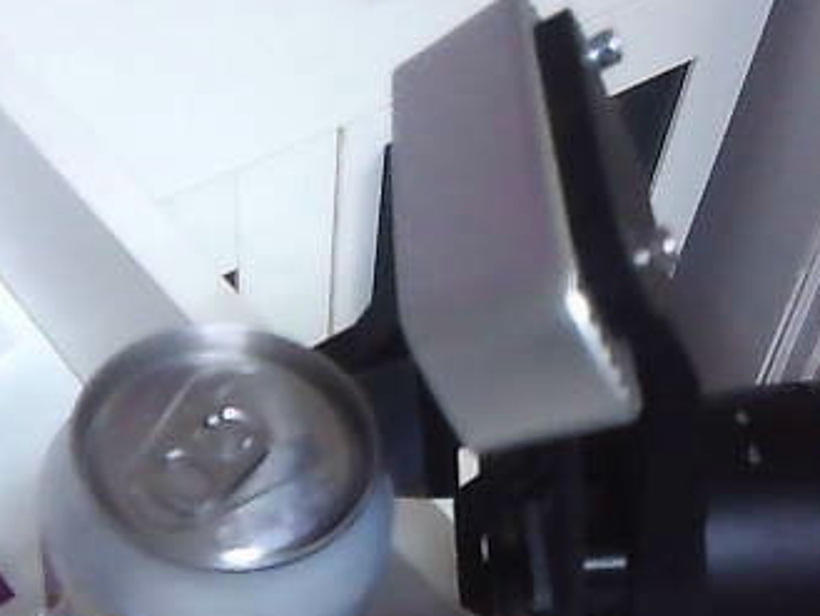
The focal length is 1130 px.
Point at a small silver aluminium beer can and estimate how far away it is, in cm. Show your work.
Location: (213, 485)
Endpoints: (41, 529), (390, 486)
Apparent size = √((390 − 41)² + (529 − 486)²) = 352 px
Physical size ≈ 6.1 cm
Depth = focal length × physical size ÷ apparent size = 1130 × 6.1 ÷ 352 = 19.6 cm
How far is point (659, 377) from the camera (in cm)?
15.9
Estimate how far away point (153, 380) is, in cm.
20.3
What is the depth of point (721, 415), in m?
0.195
